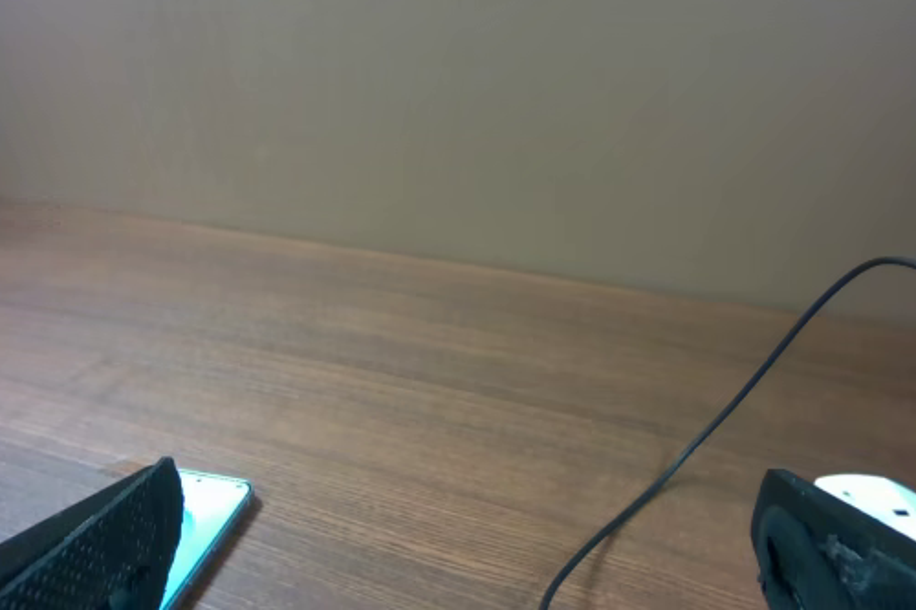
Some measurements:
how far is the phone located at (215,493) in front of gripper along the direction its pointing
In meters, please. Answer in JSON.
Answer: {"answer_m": 0.178}
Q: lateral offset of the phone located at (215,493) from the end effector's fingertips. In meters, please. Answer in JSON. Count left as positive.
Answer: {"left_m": 0.143}
